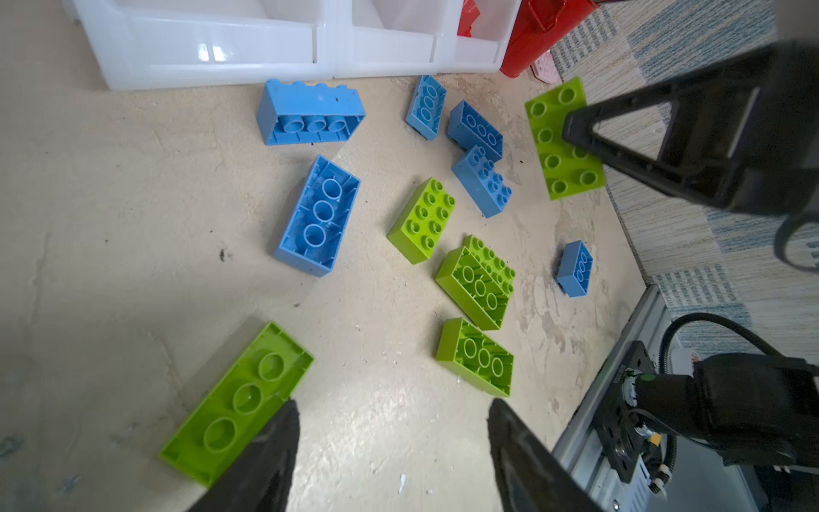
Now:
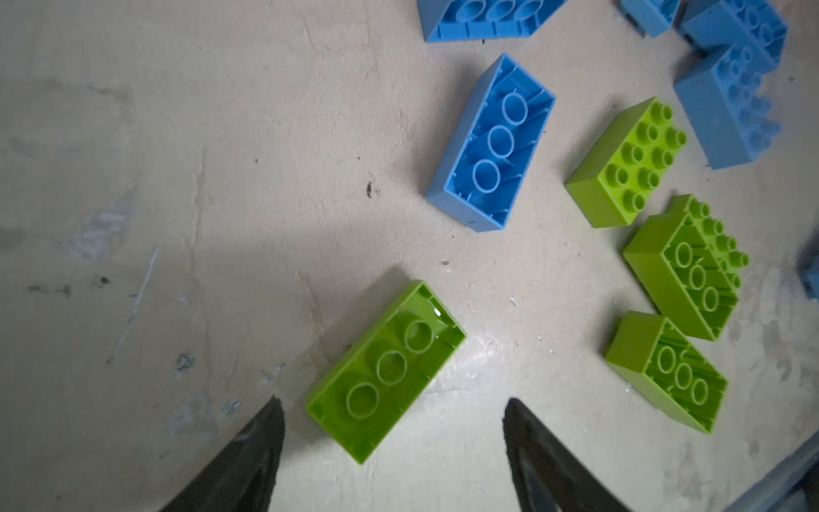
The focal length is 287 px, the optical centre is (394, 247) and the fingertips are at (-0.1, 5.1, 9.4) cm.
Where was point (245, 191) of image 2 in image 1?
[94, 268]
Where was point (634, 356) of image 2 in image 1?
[449, 350]
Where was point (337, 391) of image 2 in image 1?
[193, 433]
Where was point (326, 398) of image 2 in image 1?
[182, 442]
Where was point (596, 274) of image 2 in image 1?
[420, 297]
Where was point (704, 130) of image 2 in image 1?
[474, 194]
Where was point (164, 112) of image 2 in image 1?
[2, 206]
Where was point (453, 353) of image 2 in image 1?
[304, 375]
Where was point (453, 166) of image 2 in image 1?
[286, 230]
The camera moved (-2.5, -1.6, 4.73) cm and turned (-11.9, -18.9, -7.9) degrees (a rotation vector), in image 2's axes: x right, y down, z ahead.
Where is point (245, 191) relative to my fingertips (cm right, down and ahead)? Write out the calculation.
Match in image 1: (94, 268)
Lens distortion: small
With the camera's turn undone = (94, 268) rotated by (11.9, 18.9, 7.9) degrees = (246, 182)
Parallax in y = 182 − 191 = -9 px, too small to triangulate
Estimated depth ≈ 11.3 cm
Right of the camera ≈ -5.8 cm
Down from the camera ≈ -2.0 cm
From the fingertips = (right, down, depth) − fingertips = (-5.8, -2.0, 11.3) − (-0.1, 5.1, 9.4) = (-5.7, -7.1, 1.9) cm
Between the fingers? no
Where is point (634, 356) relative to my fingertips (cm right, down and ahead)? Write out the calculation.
Match in image 1: (449, 350)
Lens distortion: small
With the camera's turn undone = (449, 350) rotated by (11.9, 18.9, 7.9) degrees = (539, 308)
Parallax in x = 539 − 634 = -95 px
Pixels from centre = 539 − 394 = 145 px
Depth = (focal length × move right − pixels from centre × move ahead) ÷ parallax = (287 × (-2.5) − 145 × 4.73) ÷ (-95) = (-717.5 − 685.85) ÷ (-95) = -1403.35 ÷ (-95) = 14.8 cm
Right of the camera ≈ 12.5 cm
Down from the camera ≈ 5.3 cm
From the fingertips = (right, down, depth) − fingertips = (12.5, 5.3, 14.8) − (-0.1, 5.1, 9.4) = (12.6, 0.2, 5.4) cm
Between the fingers? no
